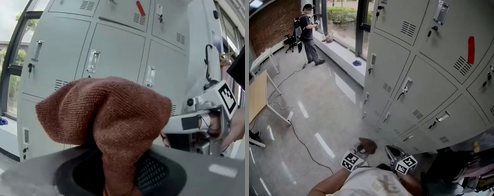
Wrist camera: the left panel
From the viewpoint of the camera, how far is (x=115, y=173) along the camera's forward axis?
2.85 inches

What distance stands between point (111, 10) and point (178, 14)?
1.581ft

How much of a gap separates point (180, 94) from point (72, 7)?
31.05 inches

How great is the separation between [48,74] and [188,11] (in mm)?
1157

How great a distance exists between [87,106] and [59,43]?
1.594 feet

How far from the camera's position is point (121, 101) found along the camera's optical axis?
0.068m

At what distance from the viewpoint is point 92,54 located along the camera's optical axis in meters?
0.414

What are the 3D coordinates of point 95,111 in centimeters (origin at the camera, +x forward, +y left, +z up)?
(7.0, 2.0, -1.0)

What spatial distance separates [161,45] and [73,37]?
1.549 ft

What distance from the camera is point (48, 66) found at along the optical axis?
0.371 m

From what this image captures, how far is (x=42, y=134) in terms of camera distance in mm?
398

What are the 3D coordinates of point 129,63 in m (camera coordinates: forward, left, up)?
(0.460, -0.038, 0.169)

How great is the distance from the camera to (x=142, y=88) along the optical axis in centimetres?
7.7

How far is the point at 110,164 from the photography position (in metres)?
0.071

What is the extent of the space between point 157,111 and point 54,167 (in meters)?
0.081

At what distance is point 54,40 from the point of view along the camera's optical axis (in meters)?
0.359

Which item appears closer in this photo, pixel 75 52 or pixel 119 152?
pixel 119 152

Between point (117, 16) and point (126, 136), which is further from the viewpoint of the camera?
point (117, 16)

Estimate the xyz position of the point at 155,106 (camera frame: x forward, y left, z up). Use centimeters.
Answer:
(7.2, -2.5, -0.7)

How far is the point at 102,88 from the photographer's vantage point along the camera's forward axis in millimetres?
68

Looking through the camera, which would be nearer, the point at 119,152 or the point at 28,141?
the point at 119,152
